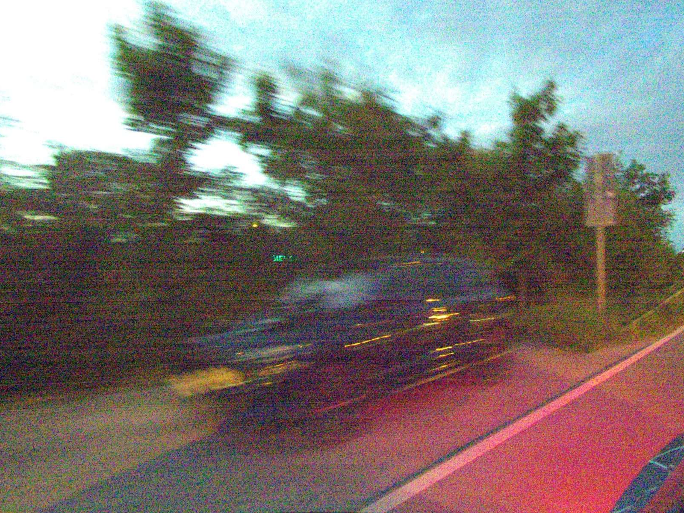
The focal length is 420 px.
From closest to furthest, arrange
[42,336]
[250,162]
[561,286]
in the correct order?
1. [42,336]
2. [250,162]
3. [561,286]

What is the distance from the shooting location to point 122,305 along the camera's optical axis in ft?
21.5

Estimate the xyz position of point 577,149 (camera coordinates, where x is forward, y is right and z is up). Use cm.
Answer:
(1274, 686, 302)

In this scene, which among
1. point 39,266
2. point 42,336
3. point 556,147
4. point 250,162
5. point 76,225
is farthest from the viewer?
point 556,147

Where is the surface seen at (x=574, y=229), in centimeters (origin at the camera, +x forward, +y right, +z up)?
(1602, 852, 97)

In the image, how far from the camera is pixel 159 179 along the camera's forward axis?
7.01 meters

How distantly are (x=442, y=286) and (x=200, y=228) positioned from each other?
540cm

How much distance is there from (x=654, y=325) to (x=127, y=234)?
1065 centimetres

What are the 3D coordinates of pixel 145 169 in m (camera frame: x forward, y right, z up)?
(7.43, -3.53, 1.50)

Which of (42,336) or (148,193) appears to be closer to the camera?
(148,193)

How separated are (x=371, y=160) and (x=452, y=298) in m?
5.02

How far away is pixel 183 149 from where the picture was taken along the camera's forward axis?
7.69 m

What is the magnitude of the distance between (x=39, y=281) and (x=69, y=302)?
2.99ft

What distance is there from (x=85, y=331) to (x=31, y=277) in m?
1.26

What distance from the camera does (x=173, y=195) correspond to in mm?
8079

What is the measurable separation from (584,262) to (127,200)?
15.7m

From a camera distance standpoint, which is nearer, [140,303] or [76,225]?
[140,303]

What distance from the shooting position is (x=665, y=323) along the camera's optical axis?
9.70m

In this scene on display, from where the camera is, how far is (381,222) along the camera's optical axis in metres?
9.58

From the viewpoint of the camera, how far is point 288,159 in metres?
8.35

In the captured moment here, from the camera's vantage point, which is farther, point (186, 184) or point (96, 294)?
point (186, 184)

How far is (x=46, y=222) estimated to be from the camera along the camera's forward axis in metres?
6.15

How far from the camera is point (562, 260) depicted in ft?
48.3
